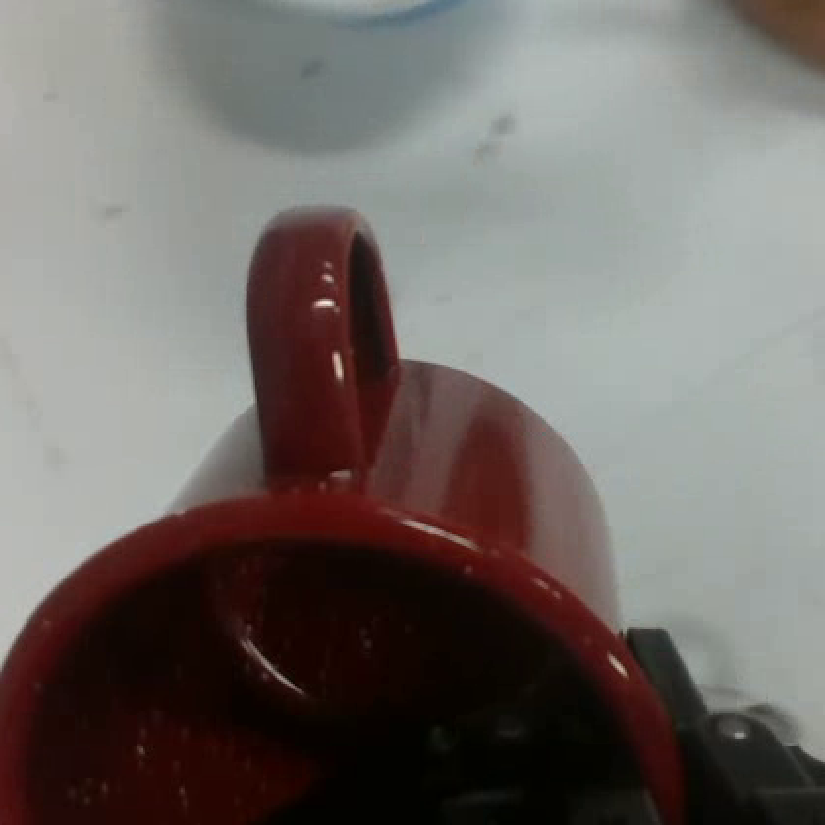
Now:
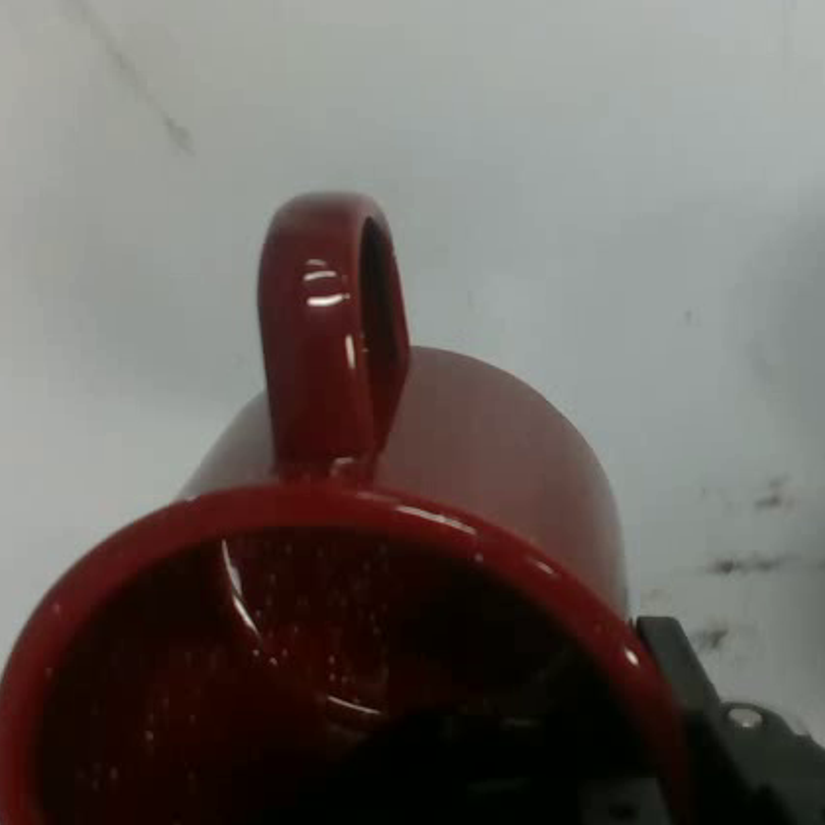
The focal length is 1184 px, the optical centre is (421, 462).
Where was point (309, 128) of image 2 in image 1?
[144, 477]
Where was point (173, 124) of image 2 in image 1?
[55, 452]
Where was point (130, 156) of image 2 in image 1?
[21, 465]
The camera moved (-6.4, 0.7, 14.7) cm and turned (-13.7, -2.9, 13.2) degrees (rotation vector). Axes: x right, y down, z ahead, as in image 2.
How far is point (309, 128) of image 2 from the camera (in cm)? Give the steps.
In image 1: (144, 477)
Lens distortion: small
Corrected for the turn = (144, 477) rotated by (13.7, 2.9, -13.2) degrees = (180, 251)
Disparity in x = 180 - 309 = -129 px
Pixels from centre = 180 - 421 = -241 px
Depth = (focal length · move right - pixels from centre · move ahead) / disparity = (1184 · (-6.4) - (-241) · 14.7) / (-129) = (-7577.6 - (-3542.7)) / (-129) = -4034.9 / (-129) = 31.3 cm
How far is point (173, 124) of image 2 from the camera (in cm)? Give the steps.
In image 1: (55, 452)
Lens distortion: small
Corrected for the turn = (55, 452) rotated by (13.7, 2.9, -13.2) degrees = (87, 247)
Disparity in y = 247 - 124 = 123 px
Pixels from centre = 247 - 462 = -215 px
Depth = (focal length · move down - pixels from centre · move ahead) / disparity = (1184 · 0.7 - (-215) · 14.7) / 123 = (828.8 - (-3160.5)) / 123 = 3989.3 / 123 = 32.4 cm
